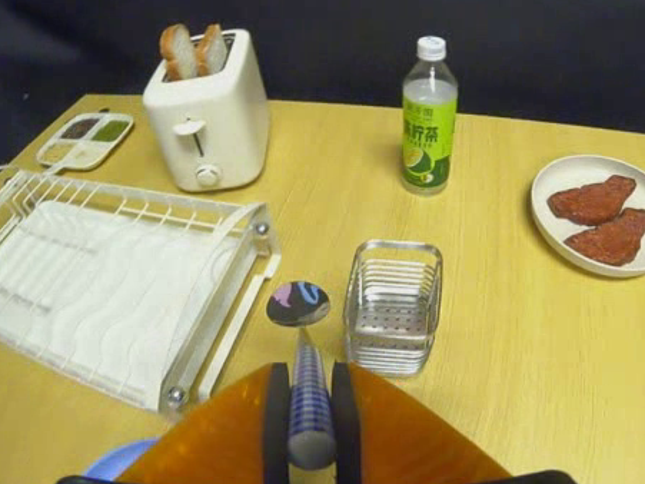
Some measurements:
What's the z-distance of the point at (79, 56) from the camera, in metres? Approx. 0.803 metres
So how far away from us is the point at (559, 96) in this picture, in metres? Approx. 0.684 metres
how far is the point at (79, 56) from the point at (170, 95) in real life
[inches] Approx. 20.2 inches
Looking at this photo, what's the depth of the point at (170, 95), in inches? Approx. 19.3 inches
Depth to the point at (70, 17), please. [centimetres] Approx. 72.0 centimetres
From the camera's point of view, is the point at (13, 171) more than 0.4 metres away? Yes
